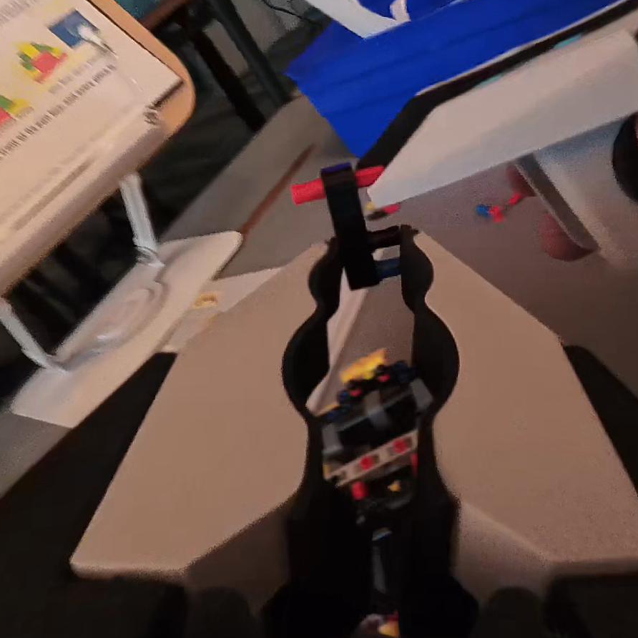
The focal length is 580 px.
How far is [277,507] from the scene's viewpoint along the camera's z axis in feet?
0.235

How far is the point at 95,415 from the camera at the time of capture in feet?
0.287

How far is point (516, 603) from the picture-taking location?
59 millimetres

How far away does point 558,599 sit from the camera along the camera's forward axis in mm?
61

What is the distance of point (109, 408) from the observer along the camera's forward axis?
0.088m

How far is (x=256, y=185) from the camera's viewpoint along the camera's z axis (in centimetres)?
64.3

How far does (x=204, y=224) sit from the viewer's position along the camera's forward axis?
64.7cm
